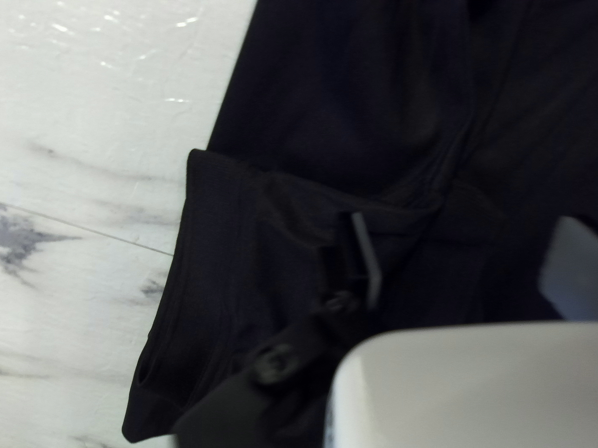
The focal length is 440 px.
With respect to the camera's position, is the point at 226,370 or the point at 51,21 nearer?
the point at 51,21

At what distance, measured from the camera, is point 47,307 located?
27.0 cm

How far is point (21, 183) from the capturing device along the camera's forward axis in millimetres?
229

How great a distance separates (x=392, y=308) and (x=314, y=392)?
145mm

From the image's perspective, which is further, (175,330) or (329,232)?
(175,330)

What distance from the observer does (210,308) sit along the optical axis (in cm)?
24.8

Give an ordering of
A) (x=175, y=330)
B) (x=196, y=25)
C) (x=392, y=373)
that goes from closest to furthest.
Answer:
(x=392, y=373)
(x=196, y=25)
(x=175, y=330)

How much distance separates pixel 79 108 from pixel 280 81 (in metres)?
0.10

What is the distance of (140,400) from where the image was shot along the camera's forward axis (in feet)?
0.88

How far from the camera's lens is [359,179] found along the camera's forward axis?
0.21 metres

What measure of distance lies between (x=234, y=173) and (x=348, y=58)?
0.07 metres

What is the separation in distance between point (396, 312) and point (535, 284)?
73mm

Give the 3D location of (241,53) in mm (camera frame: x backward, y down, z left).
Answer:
(-194, -75, 25)

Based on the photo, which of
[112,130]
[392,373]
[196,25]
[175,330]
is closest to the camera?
[392,373]

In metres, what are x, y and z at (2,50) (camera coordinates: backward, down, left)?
(-0.197, -0.080, 0.137)

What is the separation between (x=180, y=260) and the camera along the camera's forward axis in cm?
24.4

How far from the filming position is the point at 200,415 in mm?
87

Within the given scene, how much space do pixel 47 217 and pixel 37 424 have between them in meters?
0.19

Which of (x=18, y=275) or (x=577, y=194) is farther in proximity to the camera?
(x=18, y=275)

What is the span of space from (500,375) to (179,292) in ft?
0.68

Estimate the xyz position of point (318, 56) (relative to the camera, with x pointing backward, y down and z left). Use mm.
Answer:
(-191, -73, -8)

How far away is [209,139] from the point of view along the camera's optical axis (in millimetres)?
213

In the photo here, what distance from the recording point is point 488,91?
7.69 inches
